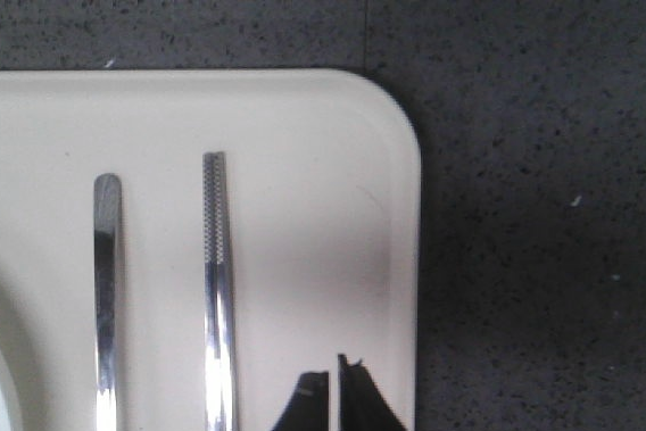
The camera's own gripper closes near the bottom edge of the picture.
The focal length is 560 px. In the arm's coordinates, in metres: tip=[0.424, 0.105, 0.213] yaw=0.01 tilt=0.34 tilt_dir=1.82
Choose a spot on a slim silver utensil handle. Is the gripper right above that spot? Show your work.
Slim silver utensil handle: pixel (221, 404)
Spot straight below the gripper: (358, 336)
Gap right in the image ≈ -0.052 m
Gap up in the image ≈ -0.025 m
Image right, in the arm's axes = (cos(yaw), sin(yaw)) = (cos(0.01), sin(0.01)) = (1.000, 0.010)
Image up, in the arm's axes = (-sin(yaw), cos(yaw)) = (-0.010, 1.000)
Move = gap right * image right + gap up * image up = -0.052 * (1.000, 0.010) + (-0.025) * (-0.010, 1.000) = (-0.052, -0.026) m
Goal = tip + move = (0.424, 0.105) + (-0.052, -0.026) = (0.372, 0.079) m
Distance to move = sqrt((-0.052)^2 + (-0.026)^2) = 0.058 m
Lined up (within 0.02 m)? 0.058 >= 0.02, so no
